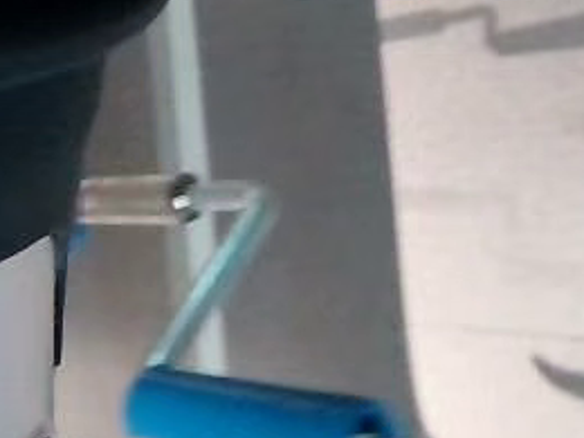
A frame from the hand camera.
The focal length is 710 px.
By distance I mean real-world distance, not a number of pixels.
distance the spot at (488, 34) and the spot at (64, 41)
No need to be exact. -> 57 centimetres
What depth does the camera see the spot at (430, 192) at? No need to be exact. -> 64 centimetres
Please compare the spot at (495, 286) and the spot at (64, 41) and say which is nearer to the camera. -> The spot at (64, 41)
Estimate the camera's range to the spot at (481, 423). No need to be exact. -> 65 centimetres
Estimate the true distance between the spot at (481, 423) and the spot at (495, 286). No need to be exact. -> 13 centimetres
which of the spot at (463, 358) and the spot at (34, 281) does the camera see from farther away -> The spot at (463, 358)
